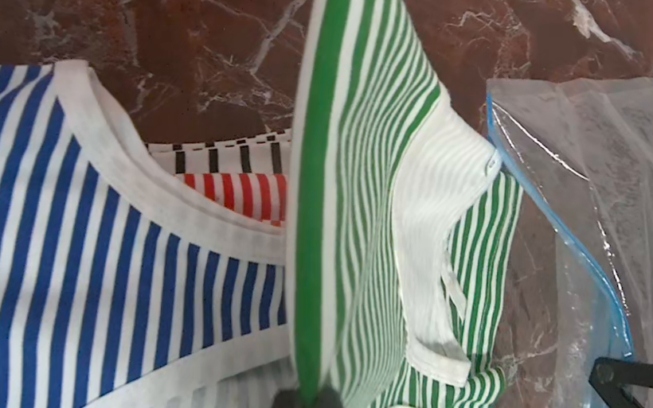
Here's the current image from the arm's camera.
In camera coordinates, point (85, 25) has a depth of 28.1 cm.
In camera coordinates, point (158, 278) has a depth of 22.3 cm.
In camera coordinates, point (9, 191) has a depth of 20.0 cm.
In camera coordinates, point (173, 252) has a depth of 22.8 cm.
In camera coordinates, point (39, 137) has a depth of 20.2 cm.
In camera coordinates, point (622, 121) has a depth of 42.5 cm.
